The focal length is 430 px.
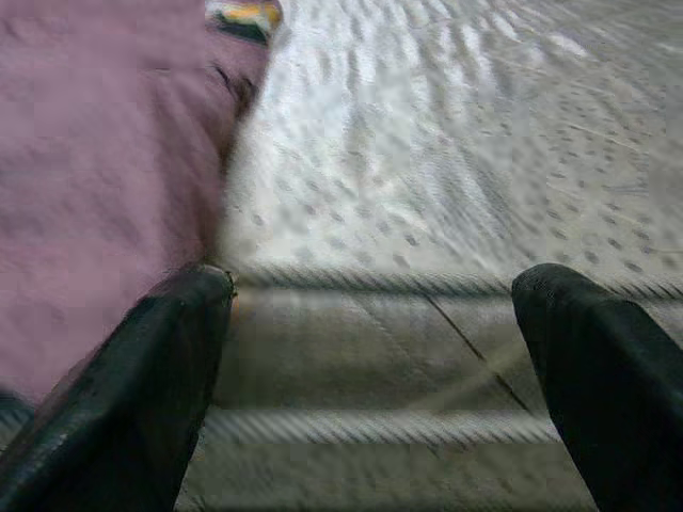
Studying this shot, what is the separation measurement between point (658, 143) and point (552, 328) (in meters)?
0.340

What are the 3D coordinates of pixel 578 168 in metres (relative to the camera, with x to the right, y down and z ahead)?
(0.163, -0.058, 0.300)

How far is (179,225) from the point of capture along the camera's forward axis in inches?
5.77

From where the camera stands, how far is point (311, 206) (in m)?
0.242

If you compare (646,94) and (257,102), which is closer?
(257,102)

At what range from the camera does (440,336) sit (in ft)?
0.656

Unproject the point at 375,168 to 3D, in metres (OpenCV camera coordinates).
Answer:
(0.021, -0.054, 0.280)

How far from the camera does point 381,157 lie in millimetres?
290

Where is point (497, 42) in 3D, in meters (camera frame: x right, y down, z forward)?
(0.181, -0.244, 0.505)

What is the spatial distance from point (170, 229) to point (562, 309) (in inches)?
4.55

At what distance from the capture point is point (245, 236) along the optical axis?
8.57 inches

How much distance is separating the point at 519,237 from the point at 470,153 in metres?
0.091

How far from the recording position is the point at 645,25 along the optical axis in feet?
2.078

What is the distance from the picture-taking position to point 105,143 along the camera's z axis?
15.4 centimetres

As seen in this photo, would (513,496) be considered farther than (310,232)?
Yes

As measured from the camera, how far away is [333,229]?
22.9cm

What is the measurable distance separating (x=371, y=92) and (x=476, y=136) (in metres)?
0.100

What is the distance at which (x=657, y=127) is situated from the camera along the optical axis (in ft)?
1.182

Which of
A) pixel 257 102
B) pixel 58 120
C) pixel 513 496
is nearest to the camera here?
pixel 58 120

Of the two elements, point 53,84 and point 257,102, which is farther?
point 257,102

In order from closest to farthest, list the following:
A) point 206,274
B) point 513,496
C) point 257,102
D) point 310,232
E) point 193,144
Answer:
1. point 206,274
2. point 193,144
3. point 310,232
4. point 513,496
5. point 257,102

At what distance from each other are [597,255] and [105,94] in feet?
0.797

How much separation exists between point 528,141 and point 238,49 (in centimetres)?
24.1
